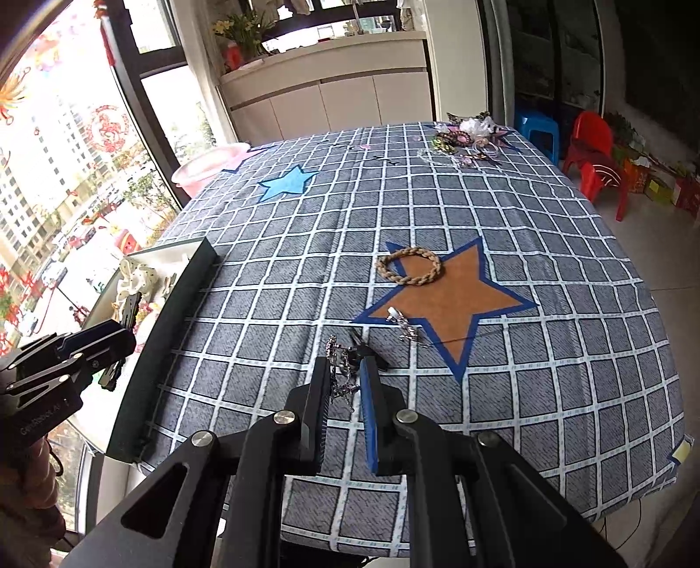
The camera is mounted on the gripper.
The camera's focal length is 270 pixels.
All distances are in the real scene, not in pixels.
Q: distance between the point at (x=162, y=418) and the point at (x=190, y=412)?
about 0.040 meters
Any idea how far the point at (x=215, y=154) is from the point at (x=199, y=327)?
about 1.277 meters
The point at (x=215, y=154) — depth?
about 1.137 meters
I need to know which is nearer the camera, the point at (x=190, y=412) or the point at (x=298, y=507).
the point at (x=298, y=507)
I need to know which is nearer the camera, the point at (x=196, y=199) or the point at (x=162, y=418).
the point at (x=162, y=418)
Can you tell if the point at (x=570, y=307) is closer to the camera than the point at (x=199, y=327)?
yes
